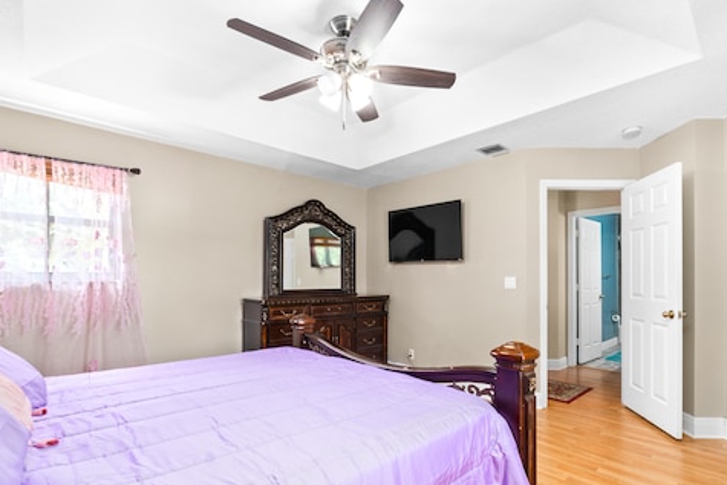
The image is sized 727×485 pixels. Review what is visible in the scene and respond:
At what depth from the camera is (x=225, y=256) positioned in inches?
159

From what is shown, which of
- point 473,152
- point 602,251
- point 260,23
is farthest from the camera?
point 602,251

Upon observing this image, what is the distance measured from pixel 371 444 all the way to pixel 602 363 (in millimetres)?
5247

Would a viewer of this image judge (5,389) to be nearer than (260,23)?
Yes

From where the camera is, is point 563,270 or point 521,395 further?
point 563,270

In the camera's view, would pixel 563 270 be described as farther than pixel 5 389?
Yes

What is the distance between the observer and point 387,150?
406 centimetres

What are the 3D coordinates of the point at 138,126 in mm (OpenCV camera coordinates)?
(-1750, -897, 3365)

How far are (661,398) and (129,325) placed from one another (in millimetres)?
4265

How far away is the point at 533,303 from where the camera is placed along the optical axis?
3563mm

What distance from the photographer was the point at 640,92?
256 cm

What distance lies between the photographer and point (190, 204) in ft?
12.6

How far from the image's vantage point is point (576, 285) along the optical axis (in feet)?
16.9

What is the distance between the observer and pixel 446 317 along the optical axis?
14.1 feet

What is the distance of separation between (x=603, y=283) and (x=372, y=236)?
378 centimetres

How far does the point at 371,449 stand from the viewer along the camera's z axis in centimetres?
120

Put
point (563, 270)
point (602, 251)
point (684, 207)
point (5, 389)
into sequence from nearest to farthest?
point (5, 389), point (684, 207), point (563, 270), point (602, 251)

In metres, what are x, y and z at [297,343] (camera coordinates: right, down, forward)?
(-0.47, 0.74, 2.90)

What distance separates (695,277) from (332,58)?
3.09 m

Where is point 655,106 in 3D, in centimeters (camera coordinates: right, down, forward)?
(207, -95, 276)

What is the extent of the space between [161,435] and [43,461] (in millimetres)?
293

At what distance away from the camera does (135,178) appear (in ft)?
11.7

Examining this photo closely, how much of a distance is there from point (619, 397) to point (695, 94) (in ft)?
9.13
